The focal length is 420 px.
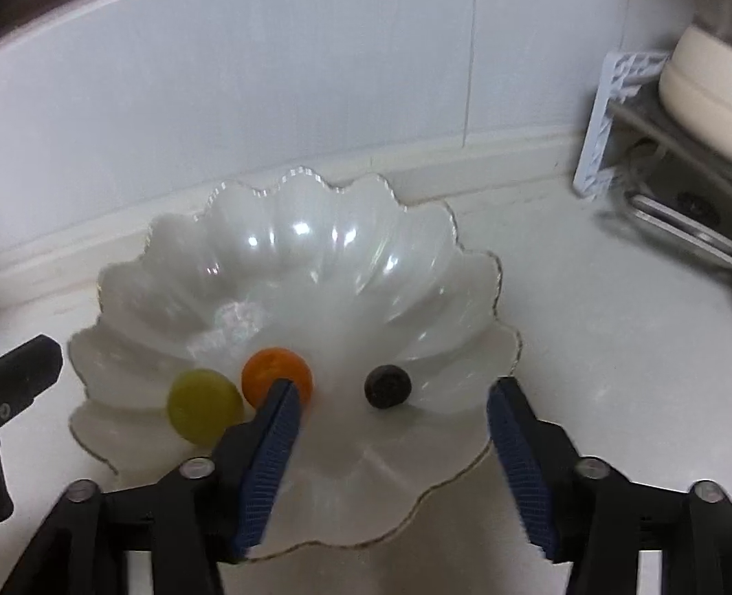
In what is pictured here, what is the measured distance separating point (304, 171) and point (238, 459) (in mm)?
284

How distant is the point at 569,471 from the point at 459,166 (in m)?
0.36

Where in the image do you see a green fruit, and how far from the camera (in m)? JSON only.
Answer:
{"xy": [203, 406], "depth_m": 0.230}

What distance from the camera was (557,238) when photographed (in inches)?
14.53

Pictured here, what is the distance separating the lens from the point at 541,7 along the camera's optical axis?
0.29 m

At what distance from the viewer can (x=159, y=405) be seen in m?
0.26

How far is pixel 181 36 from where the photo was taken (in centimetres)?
24.9

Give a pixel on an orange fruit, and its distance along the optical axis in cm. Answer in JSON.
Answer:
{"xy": [273, 366], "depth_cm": 24.9}

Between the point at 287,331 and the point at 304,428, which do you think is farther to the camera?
the point at 287,331

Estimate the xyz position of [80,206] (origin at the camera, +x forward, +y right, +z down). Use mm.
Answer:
(323, -268, -80)

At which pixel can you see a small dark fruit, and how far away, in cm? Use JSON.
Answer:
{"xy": [386, 385], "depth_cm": 25.3}

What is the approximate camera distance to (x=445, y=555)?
0.683ft

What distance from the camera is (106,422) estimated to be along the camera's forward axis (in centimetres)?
21.7

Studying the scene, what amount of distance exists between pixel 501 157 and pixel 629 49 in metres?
0.20

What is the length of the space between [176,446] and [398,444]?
141mm

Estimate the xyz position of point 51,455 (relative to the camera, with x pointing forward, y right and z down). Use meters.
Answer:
(0.251, -0.251, 0.128)

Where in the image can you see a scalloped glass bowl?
(319, 239)

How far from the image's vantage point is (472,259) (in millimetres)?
269

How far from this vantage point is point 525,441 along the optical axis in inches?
3.38

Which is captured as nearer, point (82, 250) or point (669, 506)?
point (669, 506)

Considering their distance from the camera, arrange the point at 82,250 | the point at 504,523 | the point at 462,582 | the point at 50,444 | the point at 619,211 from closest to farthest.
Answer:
the point at 462,582 < the point at 504,523 < the point at 50,444 < the point at 82,250 < the point at 619,211
